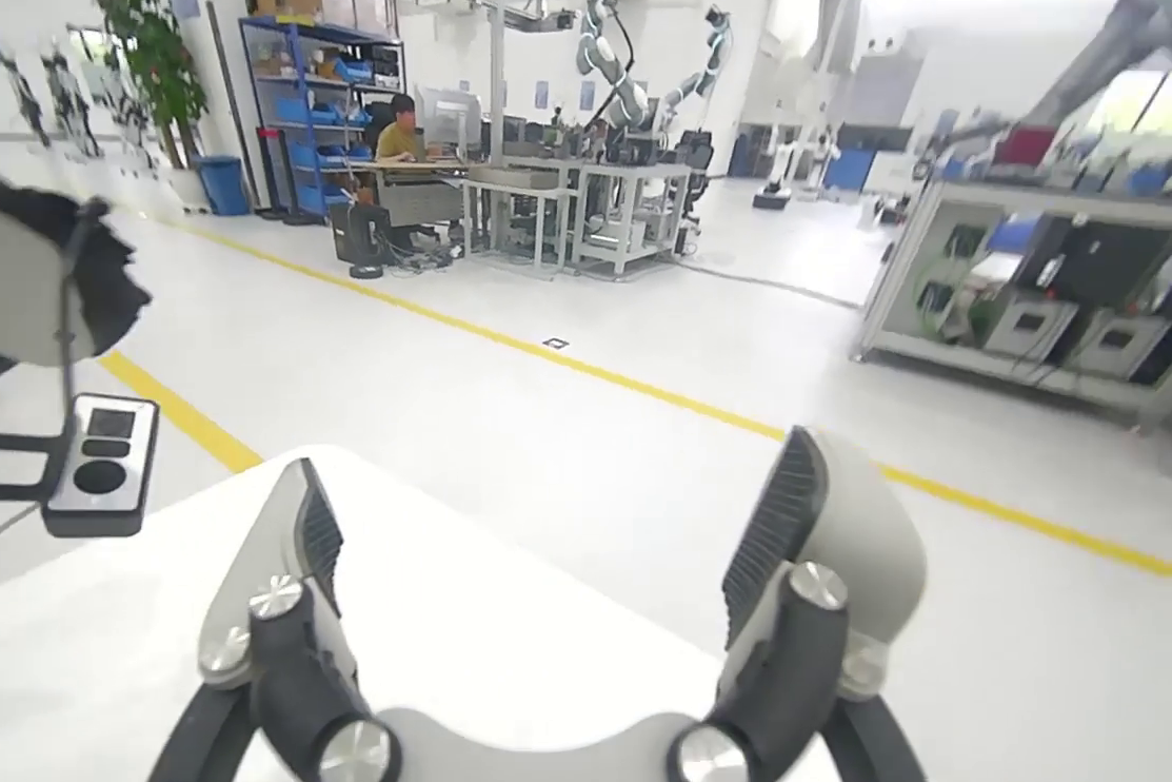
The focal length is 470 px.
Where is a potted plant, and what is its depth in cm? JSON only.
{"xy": [163, 71], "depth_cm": 414.3}
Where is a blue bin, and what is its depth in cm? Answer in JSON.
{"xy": [219, 171], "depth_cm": 445.7}
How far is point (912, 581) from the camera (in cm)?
7.4
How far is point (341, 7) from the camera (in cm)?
406.1
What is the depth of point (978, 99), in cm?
488.3
